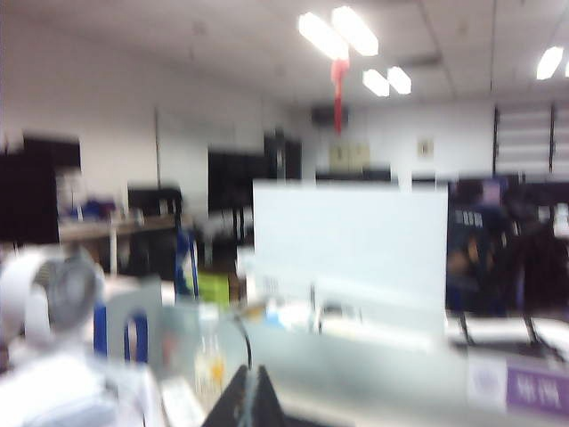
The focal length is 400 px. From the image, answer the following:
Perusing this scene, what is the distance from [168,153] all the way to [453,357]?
4949mm

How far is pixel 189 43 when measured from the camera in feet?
15.405

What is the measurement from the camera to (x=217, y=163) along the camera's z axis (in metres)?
4.803

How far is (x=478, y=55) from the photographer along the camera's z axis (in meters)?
5.007

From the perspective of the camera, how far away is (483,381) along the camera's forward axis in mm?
679

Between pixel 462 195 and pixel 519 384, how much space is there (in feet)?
10.803

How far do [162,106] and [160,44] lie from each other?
2.479 ft

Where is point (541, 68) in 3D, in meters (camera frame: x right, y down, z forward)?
(3.436, -1.938, 5.376)

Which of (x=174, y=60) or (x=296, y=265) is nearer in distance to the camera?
(x=296, y=265)

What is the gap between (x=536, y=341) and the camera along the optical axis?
3.164ft

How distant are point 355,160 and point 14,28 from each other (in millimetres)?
4561

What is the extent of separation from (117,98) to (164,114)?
0.638 meters

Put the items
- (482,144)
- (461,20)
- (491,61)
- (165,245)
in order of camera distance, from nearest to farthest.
(165,245)
(461,20)
(491,61)
(482,144)

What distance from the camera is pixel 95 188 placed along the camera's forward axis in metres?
4.432

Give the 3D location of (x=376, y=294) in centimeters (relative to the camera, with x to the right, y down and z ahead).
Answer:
(20.6, 18.2, 90.7)

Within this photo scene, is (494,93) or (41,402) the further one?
(494,93)

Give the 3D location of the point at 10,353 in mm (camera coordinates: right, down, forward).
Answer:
(-669, 341, 996)

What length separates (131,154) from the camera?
15.747 feet

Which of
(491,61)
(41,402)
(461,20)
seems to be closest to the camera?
(41,402)

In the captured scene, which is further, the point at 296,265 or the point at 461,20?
the point at 461,20

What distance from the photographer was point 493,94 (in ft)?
19.816

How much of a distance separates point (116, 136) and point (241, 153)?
1.443 m

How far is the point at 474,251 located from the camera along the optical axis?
10.260 feet
